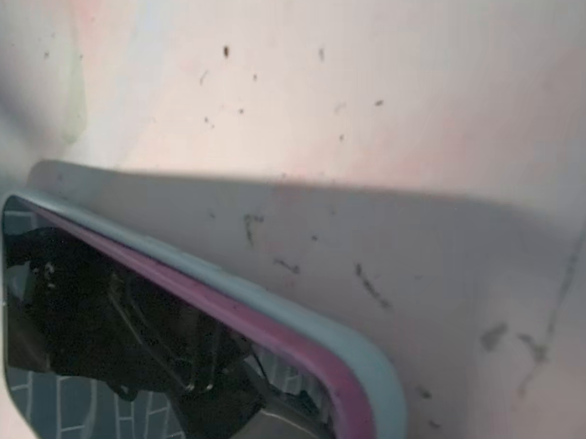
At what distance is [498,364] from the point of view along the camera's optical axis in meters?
0.081

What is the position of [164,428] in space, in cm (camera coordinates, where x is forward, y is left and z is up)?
(11.9, 3.4, -5.2)

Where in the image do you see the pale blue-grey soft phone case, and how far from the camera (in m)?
(382, 405), 0.083 m

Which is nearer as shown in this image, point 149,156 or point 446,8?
point 446,8

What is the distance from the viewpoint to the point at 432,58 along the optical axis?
86 millimetres

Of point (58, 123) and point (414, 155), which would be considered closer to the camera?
point (414, 155)

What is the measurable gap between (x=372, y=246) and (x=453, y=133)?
0.023 metres

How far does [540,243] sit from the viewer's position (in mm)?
77

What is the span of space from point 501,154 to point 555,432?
0.042 metres

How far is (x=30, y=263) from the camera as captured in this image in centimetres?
15.0

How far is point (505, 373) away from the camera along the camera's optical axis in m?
0.080

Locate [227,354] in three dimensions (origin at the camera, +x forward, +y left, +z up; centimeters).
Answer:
(10.6, 1.5, -2.9)

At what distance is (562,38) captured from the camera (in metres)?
0.076

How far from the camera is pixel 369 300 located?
0.093 meters

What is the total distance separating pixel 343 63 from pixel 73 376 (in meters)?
0.118

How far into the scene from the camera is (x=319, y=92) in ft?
0.322

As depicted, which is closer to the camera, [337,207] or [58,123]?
[337,207]
